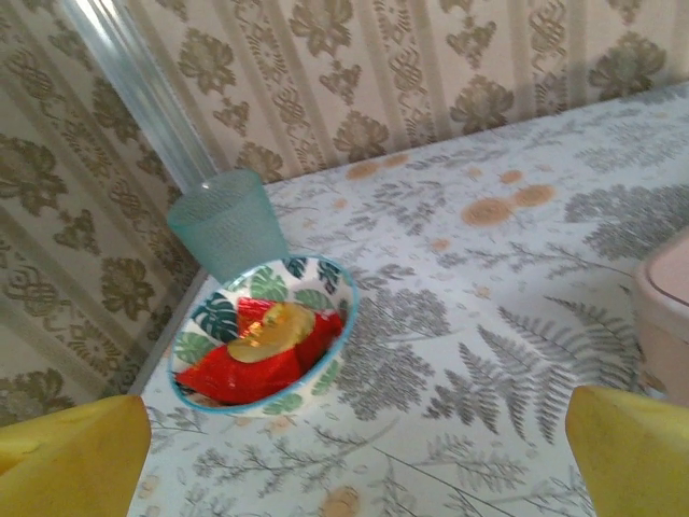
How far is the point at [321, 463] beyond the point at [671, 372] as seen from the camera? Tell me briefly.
Around 2.9 inches, I think.
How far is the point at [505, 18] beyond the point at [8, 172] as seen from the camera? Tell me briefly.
Around 2.6 inches, I think.
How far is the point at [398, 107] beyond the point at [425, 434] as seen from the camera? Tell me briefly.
Around 9.9 inches, I think.
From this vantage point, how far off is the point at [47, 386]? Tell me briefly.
I'd estimate 13.5 inches.
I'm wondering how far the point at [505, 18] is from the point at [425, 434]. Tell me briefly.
It comes to 15.5 inches.
